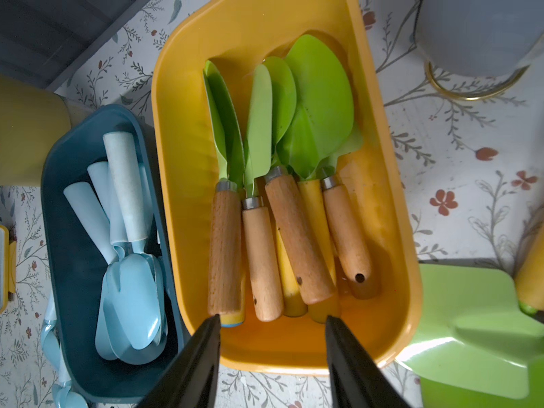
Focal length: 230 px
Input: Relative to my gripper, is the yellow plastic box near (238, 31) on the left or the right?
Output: left
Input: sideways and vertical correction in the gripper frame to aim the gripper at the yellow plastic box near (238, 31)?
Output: left 0.032 metres; up 0.120 metres
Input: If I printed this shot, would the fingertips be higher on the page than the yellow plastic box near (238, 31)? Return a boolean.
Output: false
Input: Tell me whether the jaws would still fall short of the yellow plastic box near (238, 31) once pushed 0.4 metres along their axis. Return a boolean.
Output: false
